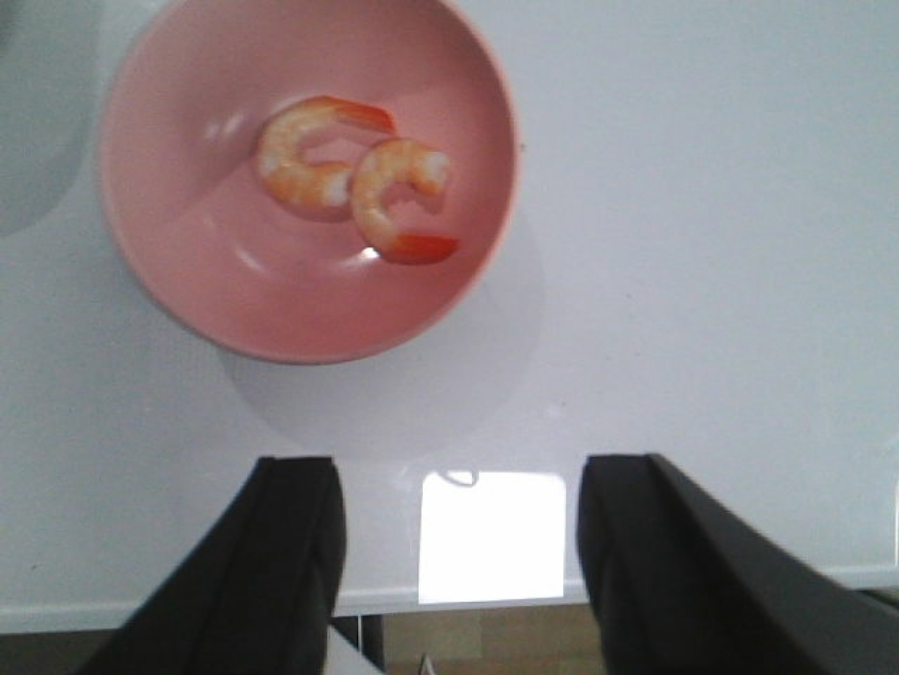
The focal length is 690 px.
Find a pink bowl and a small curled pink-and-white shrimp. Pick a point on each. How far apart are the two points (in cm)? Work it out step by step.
Pink bowl: at (278, 284), depth ≈ 27.2 cm
Small curled pink-and-white shrimp: at (398, 161), depth ≈ 27.7 cm
Gap in the image plane ≈ 6.8 cm
Depth gap = 27.7 - 27.2 = 0.5 cm
Total distance = √(gap in the image plane² + depth gap²) = √(6.8² + 0.5²) = 6.8 cm
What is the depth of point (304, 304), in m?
0.268
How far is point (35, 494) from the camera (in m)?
0.272
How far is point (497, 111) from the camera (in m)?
0.243
